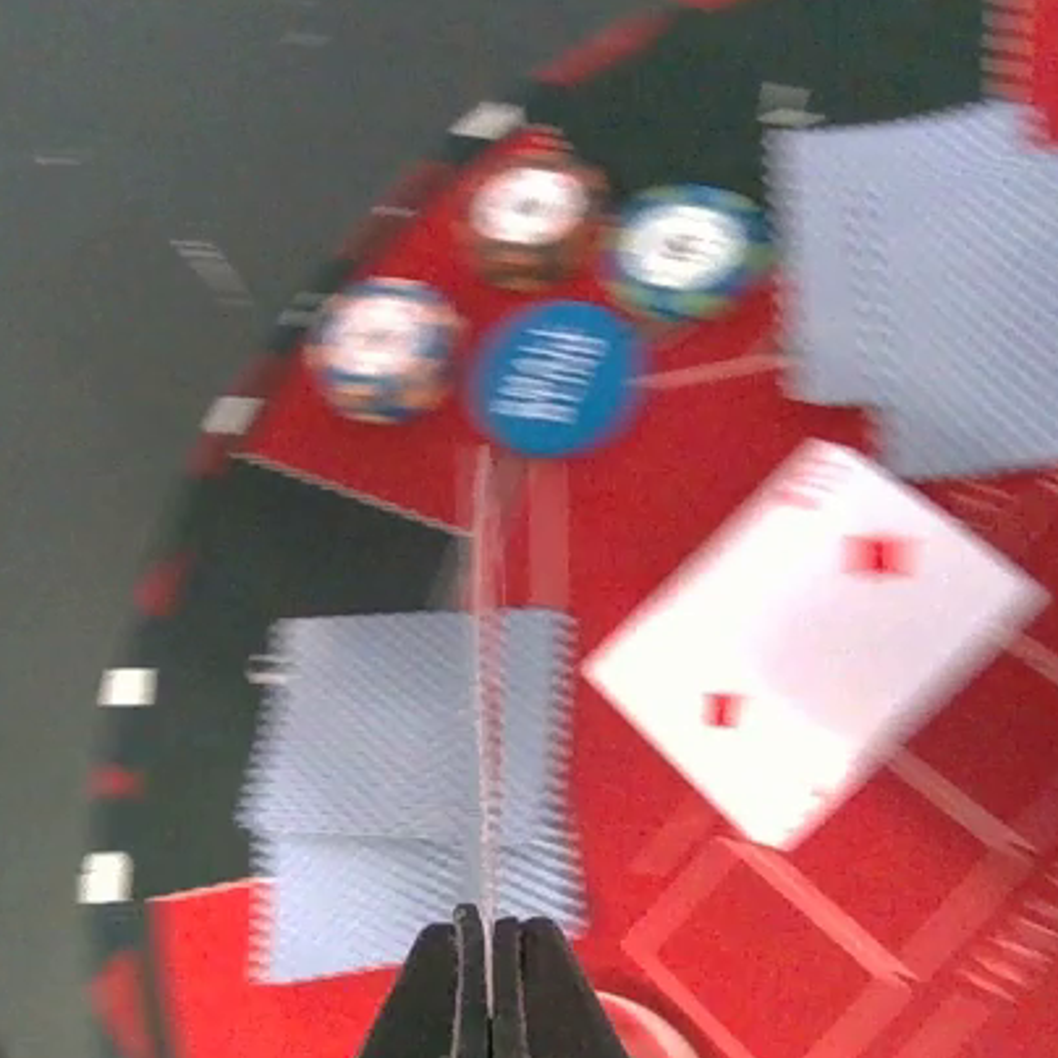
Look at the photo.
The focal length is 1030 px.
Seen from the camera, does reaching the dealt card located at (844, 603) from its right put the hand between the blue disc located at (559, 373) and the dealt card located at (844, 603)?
no

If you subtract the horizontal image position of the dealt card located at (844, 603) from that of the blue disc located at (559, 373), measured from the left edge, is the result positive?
no

